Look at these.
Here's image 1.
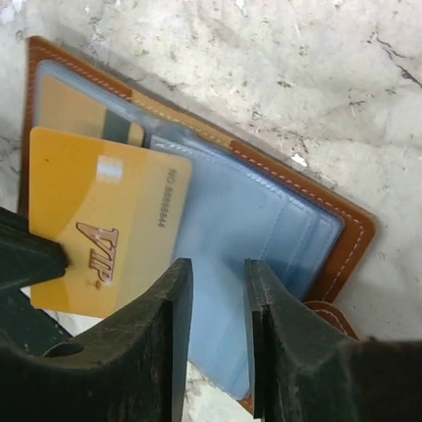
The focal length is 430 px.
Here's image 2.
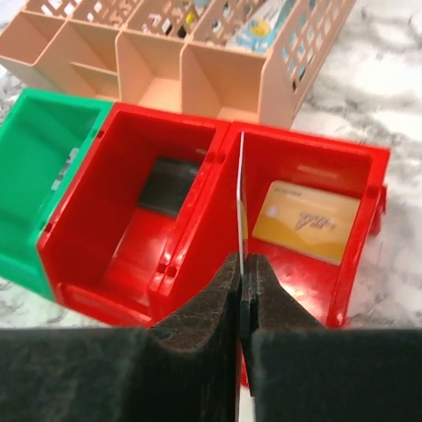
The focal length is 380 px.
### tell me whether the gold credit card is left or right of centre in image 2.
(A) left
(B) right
B

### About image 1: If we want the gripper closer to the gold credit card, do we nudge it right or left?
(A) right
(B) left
B

